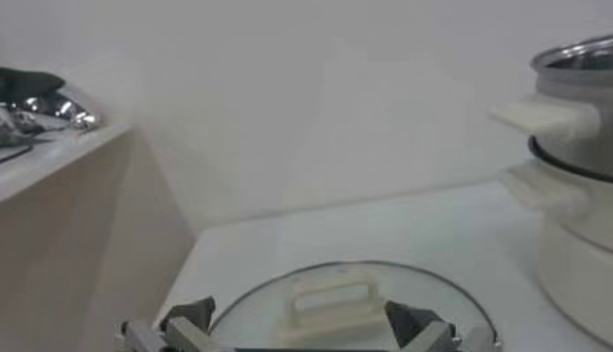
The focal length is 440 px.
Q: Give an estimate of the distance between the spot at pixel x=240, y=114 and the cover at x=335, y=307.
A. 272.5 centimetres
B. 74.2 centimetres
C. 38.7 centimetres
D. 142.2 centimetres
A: C
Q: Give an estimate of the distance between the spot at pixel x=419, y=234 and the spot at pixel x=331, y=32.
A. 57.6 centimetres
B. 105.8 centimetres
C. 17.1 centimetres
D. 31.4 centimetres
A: D
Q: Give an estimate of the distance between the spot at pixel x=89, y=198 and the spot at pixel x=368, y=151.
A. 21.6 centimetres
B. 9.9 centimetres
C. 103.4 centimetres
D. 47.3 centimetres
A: D
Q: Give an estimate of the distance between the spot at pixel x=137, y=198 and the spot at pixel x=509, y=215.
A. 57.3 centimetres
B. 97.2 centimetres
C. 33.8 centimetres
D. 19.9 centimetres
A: A
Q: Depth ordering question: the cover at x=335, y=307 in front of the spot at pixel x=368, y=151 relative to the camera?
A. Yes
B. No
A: A
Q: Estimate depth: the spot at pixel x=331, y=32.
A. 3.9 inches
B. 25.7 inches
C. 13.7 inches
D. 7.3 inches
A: B
